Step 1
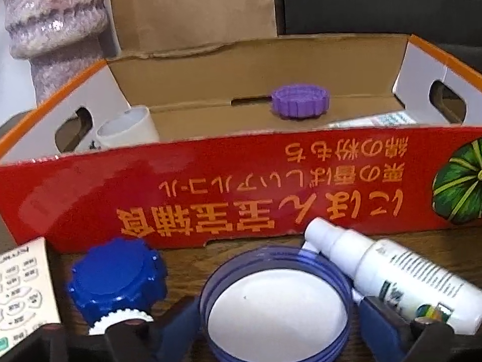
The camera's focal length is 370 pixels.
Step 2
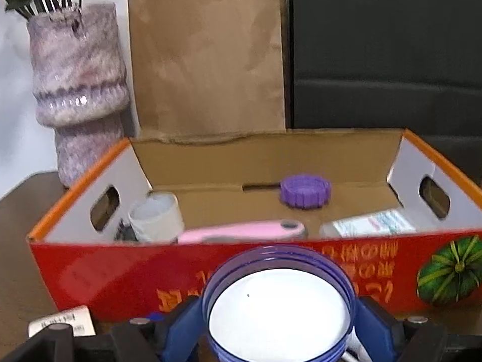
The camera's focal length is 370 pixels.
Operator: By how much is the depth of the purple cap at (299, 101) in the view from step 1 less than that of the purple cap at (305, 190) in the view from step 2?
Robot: 62 mm
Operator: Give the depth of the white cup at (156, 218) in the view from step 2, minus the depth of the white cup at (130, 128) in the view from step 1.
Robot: 48 mm
